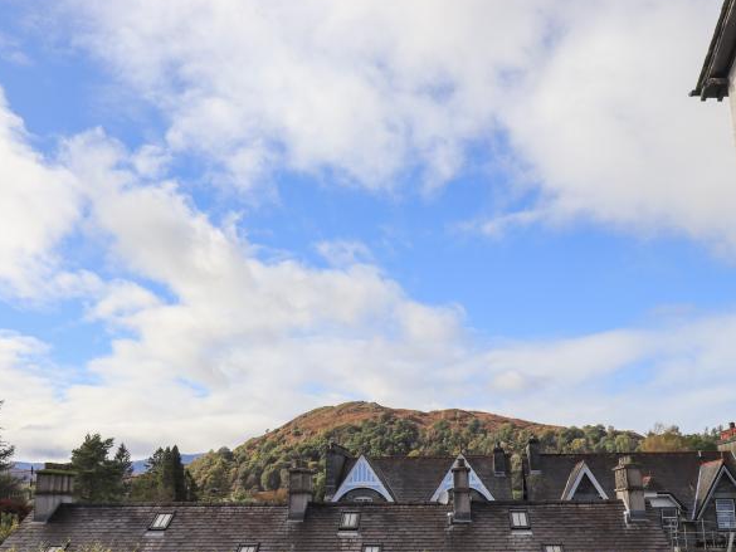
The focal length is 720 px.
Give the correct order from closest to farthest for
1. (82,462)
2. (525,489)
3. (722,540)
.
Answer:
1. (722,540)
2. (525,489)
3. (82,462)

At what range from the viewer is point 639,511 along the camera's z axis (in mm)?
24356

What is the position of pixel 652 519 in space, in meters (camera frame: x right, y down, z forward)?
(9.70, 8.33, 24.69)

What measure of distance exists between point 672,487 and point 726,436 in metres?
5.60

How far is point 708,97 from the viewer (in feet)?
41.7

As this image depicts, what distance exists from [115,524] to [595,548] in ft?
55.7

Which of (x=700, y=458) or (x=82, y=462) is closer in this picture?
(x=700, y=458)

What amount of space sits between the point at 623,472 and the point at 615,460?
2589cm

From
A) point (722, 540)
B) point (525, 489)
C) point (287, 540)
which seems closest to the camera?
point (287, 540)

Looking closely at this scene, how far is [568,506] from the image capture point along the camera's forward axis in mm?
25379

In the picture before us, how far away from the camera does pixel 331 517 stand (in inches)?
1010

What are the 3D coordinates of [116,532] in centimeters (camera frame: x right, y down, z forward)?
(-914, 932, 2579)

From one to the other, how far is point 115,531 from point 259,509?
5.27 m

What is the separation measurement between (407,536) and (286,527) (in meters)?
4.29

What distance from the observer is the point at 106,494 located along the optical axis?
2616 inches

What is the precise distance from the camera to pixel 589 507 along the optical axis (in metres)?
25.3

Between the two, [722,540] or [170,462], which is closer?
[722,540]

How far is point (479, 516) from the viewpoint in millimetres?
25234

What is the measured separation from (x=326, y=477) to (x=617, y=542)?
2972cm

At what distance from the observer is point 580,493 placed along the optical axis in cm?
4634

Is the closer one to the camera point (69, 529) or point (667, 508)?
point (69, 529)

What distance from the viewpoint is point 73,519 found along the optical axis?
26502 mm

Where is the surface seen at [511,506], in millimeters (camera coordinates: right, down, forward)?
(5125, 8238, 25768)
